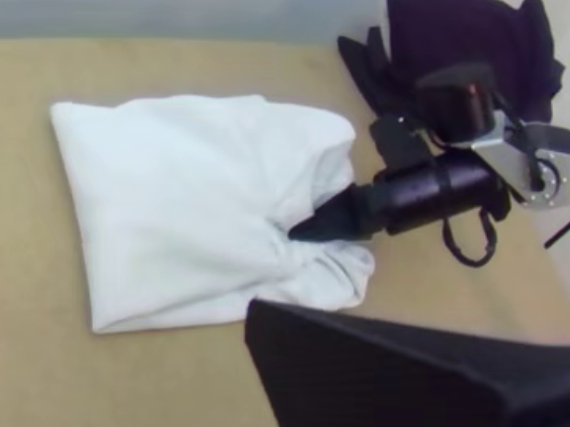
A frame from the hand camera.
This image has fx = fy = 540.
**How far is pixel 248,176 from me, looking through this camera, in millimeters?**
About 475 mm.

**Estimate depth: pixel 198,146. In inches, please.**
Depth: 18.1 in.

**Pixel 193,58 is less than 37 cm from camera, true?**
no

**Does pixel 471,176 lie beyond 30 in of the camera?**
no

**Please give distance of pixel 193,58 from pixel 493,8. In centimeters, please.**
It comes to 48.0 cm.

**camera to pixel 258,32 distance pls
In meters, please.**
0.903 m, roughly.

